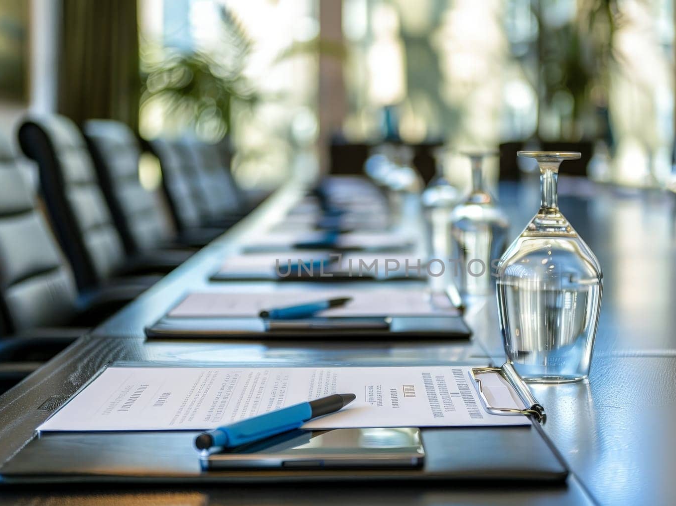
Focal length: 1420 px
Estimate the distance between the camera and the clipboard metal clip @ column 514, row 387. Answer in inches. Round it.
37 inches
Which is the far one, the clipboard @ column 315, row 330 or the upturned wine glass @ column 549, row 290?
the clipboard
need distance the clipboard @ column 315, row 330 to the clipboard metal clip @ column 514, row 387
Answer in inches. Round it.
10 inches
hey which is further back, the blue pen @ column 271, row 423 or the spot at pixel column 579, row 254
the spot at pixel column 579, row 254
